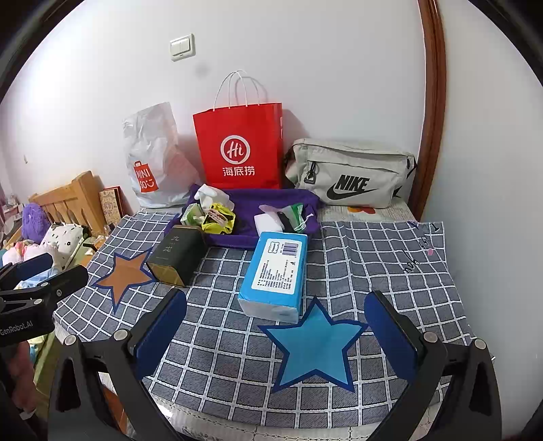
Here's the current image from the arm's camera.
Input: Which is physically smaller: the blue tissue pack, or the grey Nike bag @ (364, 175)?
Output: the blue tissue pack
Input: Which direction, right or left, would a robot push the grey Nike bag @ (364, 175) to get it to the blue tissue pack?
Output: left
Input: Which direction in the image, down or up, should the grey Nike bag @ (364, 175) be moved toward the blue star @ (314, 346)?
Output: down
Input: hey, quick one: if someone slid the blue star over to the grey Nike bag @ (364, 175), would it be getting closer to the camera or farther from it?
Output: farther
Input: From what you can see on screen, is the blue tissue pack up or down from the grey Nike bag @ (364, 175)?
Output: down
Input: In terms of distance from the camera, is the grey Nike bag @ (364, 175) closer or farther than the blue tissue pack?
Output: farther
